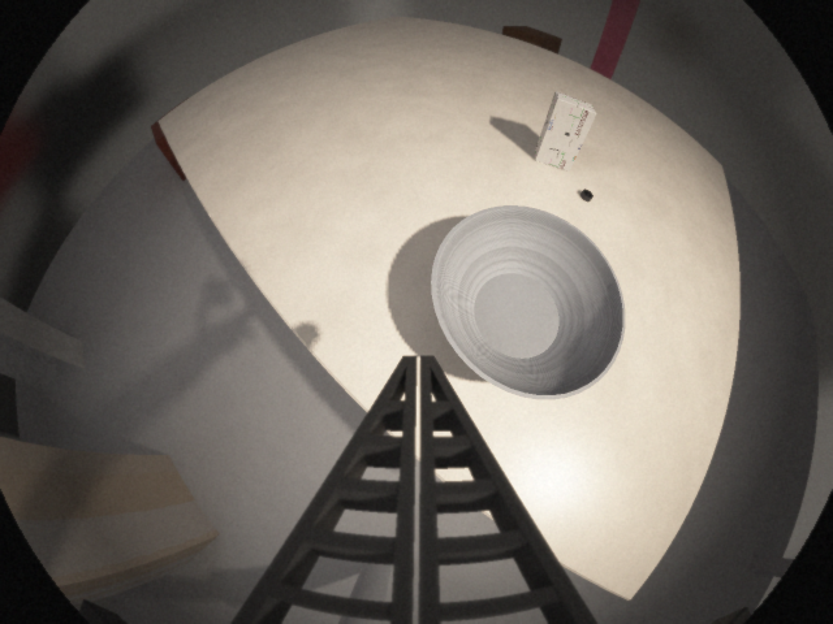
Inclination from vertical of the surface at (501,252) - 40°
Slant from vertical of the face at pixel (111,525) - 0°
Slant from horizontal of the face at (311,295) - 0°
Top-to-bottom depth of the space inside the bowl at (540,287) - 42 millimeters
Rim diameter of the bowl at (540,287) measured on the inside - 128 millimeters
